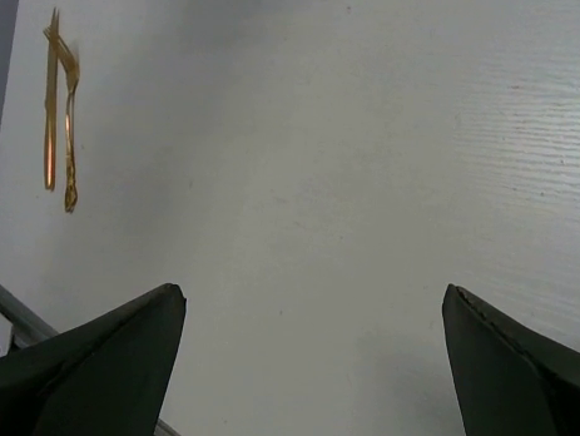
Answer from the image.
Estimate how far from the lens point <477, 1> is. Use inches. approximately 10.3in
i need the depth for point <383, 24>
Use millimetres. approximately 301mm
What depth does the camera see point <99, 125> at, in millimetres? approximately 532mm
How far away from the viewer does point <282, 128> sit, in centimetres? approximately 35.3cm
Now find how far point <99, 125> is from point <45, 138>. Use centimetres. approximately 12.5cm
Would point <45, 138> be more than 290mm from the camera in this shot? yes
